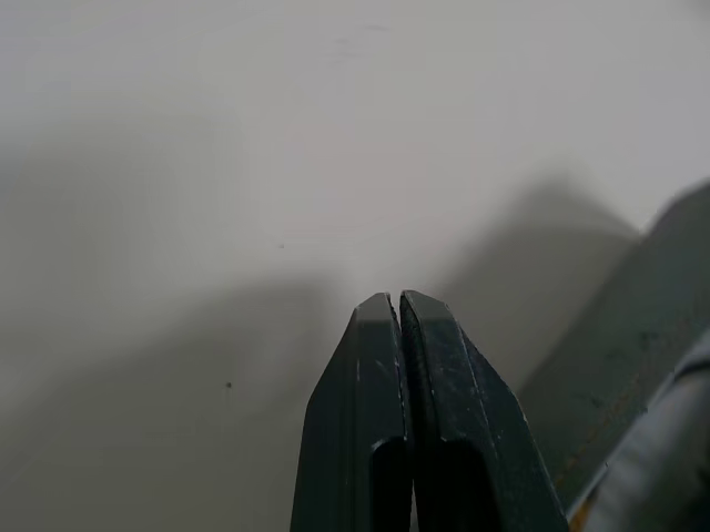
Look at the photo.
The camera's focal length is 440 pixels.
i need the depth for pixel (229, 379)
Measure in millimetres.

Around 111 millimetres.

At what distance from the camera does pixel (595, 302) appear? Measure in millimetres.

133 millimetres, roughly.

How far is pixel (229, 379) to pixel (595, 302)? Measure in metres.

0.109 metres

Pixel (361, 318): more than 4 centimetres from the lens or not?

Yes

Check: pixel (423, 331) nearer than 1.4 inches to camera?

No

